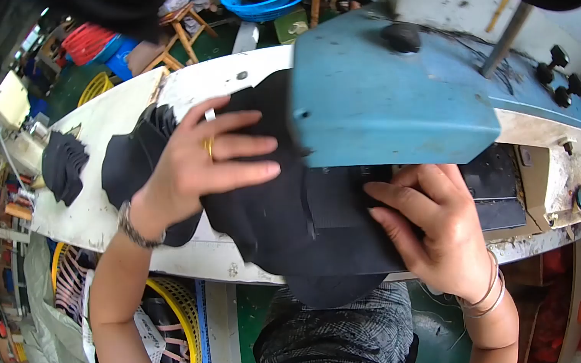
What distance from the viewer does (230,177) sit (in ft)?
0.61

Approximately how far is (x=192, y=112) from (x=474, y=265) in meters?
0.27

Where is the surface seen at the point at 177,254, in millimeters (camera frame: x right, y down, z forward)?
(-231, 143, 420)

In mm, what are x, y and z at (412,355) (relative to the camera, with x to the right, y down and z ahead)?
(256, 372, 350)

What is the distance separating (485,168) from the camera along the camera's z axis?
179 mm

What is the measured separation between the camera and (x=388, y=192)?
0.17 m

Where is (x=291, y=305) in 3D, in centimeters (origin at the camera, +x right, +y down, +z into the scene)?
(-0.2, 25.9, 44.3)

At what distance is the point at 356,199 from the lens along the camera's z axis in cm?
20.2

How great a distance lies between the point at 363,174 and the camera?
20.8 centimetres

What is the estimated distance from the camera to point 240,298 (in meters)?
1.12

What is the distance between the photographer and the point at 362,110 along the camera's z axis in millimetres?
96

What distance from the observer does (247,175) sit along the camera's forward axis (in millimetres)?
197

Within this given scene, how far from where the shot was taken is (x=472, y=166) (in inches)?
7.21
